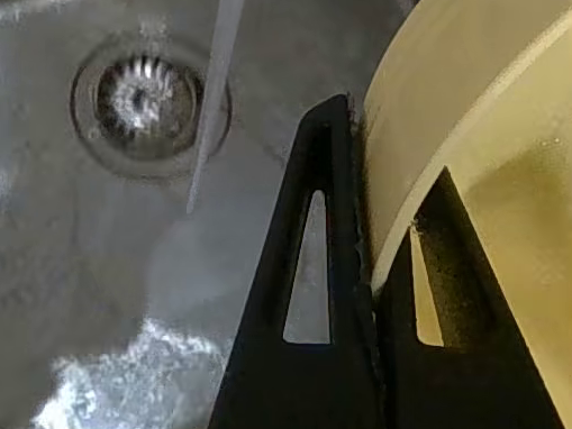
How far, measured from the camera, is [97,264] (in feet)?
1.674

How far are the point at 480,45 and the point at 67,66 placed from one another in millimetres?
484

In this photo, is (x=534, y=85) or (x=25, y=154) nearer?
(x=534, y=85)

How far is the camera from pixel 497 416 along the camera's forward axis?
8.1cm

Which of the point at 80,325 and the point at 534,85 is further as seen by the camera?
the point at 80,325

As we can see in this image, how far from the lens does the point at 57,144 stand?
52.1cm

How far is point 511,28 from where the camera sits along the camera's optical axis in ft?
0.297

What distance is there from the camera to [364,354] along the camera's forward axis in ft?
0.290

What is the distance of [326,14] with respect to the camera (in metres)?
0.593

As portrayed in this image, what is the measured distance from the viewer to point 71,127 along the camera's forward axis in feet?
1.723

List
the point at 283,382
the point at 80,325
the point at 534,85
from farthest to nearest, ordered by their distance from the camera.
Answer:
the point at 80,325 → the point at 534,85 → the point at 283,382

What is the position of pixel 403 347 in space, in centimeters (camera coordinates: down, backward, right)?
(1.6, -8.8, 1.4)

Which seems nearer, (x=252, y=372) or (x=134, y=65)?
(x=252, y=372)

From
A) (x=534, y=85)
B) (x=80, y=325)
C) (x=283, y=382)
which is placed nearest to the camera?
(x=283, y=382)

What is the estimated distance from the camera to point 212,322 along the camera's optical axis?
0.518 meters

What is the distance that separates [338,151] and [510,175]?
0.070 metres

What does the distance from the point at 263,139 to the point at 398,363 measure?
0.474m

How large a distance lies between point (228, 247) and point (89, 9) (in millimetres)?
210

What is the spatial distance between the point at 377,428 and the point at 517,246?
0.103 metres

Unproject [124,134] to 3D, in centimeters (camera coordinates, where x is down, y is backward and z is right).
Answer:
(-6.0, -53.5, -11.9)

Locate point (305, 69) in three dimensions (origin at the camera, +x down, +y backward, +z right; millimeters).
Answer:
(-117, -575, 15)

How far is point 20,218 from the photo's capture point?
50.6 cm
